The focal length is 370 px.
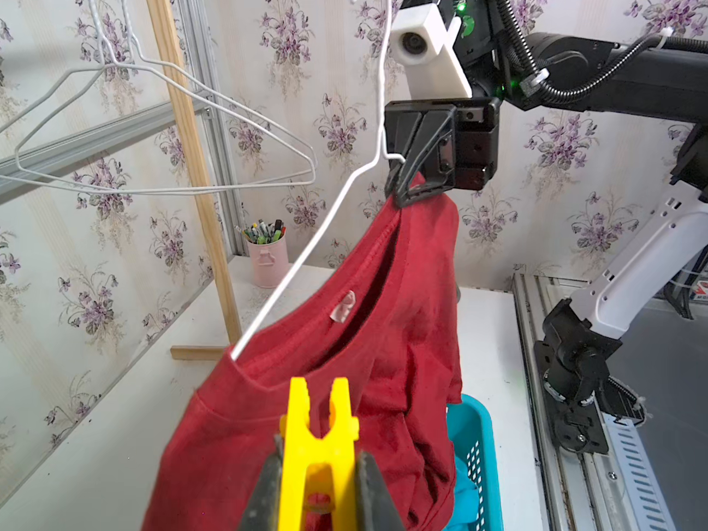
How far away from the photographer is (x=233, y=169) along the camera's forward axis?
37.63 inches

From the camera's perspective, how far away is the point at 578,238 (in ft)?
2.739

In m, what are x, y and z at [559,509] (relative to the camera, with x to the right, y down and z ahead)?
(0.256, 0.289, 0.492)

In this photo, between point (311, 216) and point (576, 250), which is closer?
point (576, 250)

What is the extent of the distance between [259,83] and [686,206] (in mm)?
777

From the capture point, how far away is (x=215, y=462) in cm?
15.6

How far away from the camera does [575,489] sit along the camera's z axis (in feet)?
1.680

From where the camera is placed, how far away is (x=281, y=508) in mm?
69

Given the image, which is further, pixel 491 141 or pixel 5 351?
pixel 5 351

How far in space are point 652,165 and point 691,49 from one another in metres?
0.460

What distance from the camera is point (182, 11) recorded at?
0.749 m

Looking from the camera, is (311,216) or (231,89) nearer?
(231,89)

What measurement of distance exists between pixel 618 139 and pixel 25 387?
1081mm

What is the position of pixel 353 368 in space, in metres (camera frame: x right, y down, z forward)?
(-0.002, 0.060, 0.229)

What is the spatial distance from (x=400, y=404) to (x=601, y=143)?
0.669m

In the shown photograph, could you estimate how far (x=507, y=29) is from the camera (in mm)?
328

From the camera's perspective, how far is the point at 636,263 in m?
0.493

